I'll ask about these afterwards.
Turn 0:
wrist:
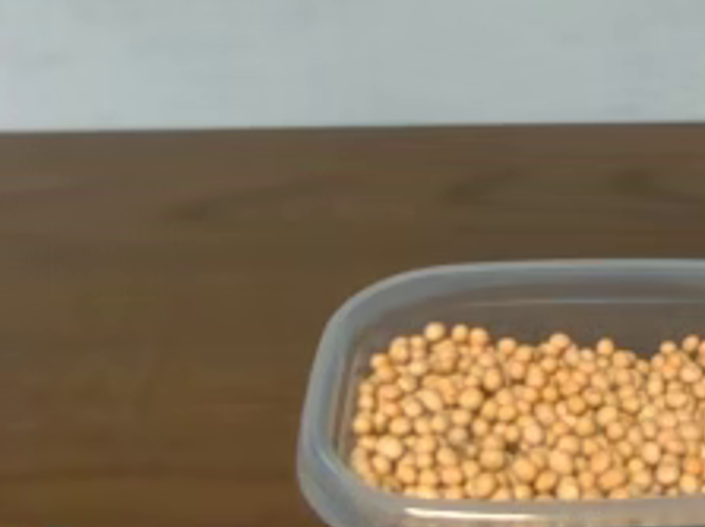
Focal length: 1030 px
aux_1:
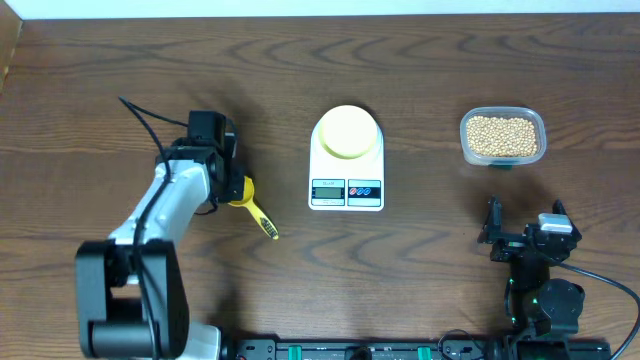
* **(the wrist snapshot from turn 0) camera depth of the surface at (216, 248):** 51.9 cm
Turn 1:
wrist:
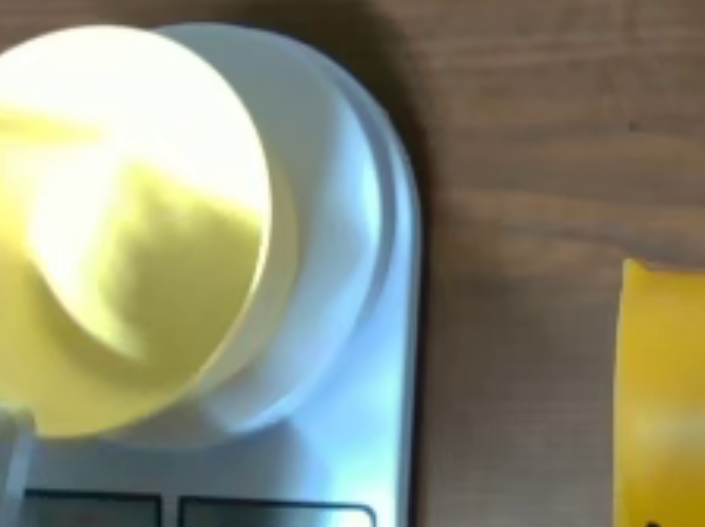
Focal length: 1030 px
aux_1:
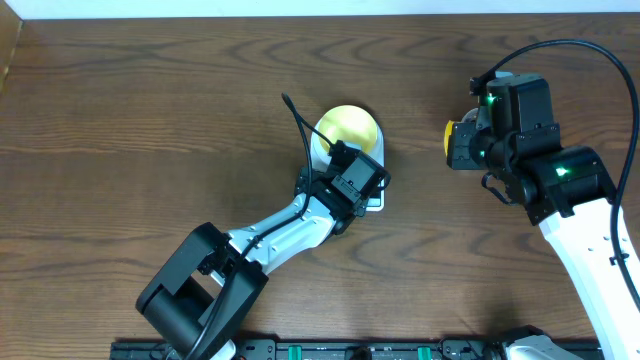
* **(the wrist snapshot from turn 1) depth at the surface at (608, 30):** 35.1 cm
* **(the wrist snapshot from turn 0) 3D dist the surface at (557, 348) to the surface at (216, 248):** 23.9 cm
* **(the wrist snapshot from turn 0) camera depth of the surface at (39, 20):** 60.3 cm
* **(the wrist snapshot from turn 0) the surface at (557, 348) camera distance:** 31.9 cm
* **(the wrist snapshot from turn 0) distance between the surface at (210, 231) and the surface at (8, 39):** 17.4 cm
